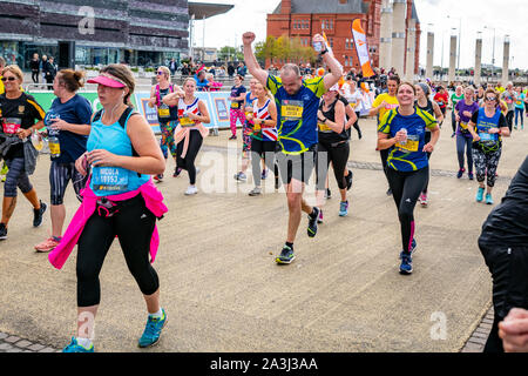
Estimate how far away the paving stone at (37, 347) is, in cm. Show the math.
Edge pixels: (26, 346), (46, 349)
True size ≈ 14.7 cm
Apparent size = sqrt((46 - 26)^2 + (349 - 346)^2) = 20 px
Focal length ≈ 610 px
Depth = focal length * true size / apparent size = 610 * 14.7 / 20 = 448.4 cm
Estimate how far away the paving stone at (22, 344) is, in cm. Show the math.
Edge pixels: (16, 343), (29, 345)
True size ≈ 9.8 cm
Apparent size = sqrt((29 - 16)^2 + (345 - 343)^2) = 13 px
Depth = focal length * true size / apparent size = 610 * 9.8 / 13 = 459.8 cm
